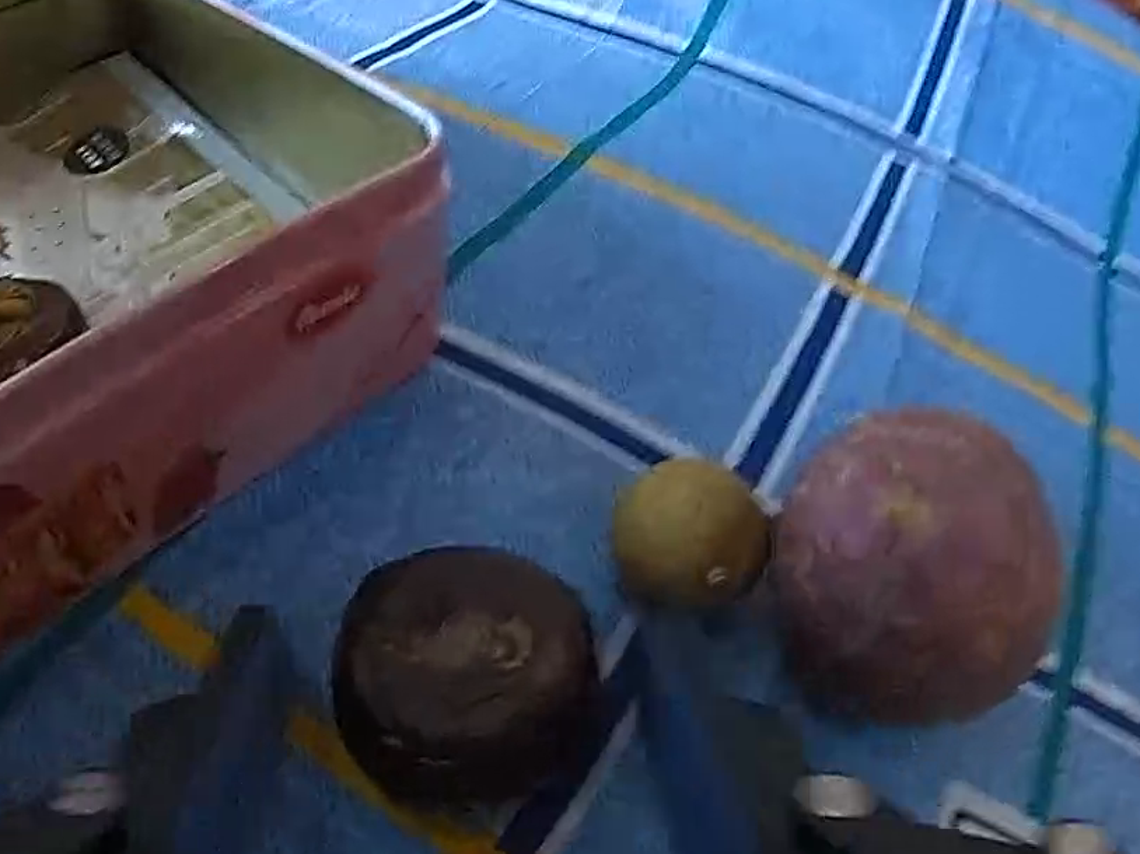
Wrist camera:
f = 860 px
How wide is the dark fruit seen at (467, 674) where the fingers would close on it? No need to be exact.
=> 4 cm.
Is the dark fruit seen at (467, 674) nearer the camera than the tablecloth seen at (866, 72), or is it the reverse?
=> The dark fruit.
The dark fruit seen at (467, 674) is how far from the tablecloth seen at (866, 72)? No need to be exact.
=> 24 cm.
